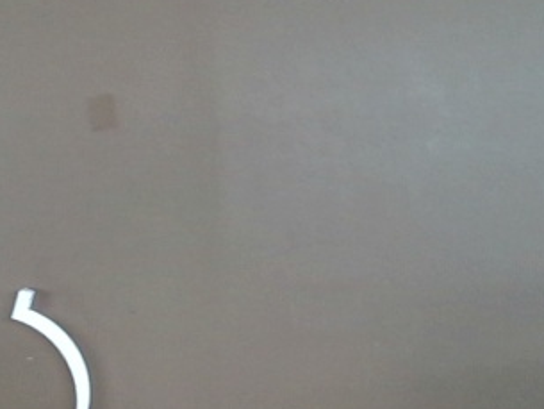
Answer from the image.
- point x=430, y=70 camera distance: 63 cm
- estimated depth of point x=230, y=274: 60 cm
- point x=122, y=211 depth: 59 cm
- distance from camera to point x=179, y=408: 60 cm
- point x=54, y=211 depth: 58 cm
